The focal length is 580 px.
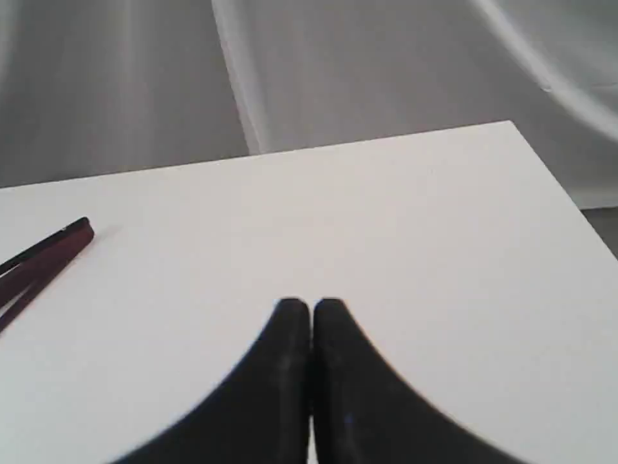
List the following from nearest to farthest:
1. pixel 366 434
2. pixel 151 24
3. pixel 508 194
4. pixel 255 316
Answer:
pixel 366 434
pixel 255 316
pixel 508 194
pixel 151 24

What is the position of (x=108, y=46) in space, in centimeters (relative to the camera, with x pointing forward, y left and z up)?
(132.8, 45.9, 42.6)

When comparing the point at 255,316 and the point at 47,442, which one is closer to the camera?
the point at 47,442

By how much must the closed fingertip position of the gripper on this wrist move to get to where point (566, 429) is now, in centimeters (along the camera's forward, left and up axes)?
(26.5, -16.5, -10.4)

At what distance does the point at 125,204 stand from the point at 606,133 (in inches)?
51.20

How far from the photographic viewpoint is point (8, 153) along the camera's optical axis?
1481mm

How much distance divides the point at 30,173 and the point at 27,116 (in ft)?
0.52

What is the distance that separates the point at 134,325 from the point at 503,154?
416 mm

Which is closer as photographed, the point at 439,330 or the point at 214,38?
the point at 439,330

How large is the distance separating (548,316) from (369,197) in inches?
8.53

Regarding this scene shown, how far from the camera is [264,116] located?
55.57 inches

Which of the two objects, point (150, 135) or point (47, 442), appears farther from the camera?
point (150, 135)

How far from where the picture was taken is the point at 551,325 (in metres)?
0.45

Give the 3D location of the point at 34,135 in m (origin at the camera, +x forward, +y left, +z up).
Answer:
(1.456, 0.682, 0.240)

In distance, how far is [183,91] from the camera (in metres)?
1.39

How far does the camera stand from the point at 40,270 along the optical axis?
56.8 cm

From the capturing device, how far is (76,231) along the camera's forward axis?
0.59 meters

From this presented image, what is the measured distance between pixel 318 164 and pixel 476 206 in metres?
0.19

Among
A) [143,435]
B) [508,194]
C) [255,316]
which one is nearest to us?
[143,435]

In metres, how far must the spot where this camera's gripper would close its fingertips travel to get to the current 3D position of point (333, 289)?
0.39

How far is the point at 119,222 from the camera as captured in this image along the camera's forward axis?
2.064ft

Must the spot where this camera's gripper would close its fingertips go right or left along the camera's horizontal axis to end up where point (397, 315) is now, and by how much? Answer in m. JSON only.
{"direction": "right", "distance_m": 0.071}

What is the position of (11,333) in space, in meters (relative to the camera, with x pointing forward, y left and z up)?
(0.522, 0.260, -0.088)

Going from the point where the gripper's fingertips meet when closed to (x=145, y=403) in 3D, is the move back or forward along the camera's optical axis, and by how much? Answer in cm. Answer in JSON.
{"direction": "forward", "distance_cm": 32.0}

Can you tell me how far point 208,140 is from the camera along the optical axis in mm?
1462

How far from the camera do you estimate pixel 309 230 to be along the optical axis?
57.4cm

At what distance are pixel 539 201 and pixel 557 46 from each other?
0.96m
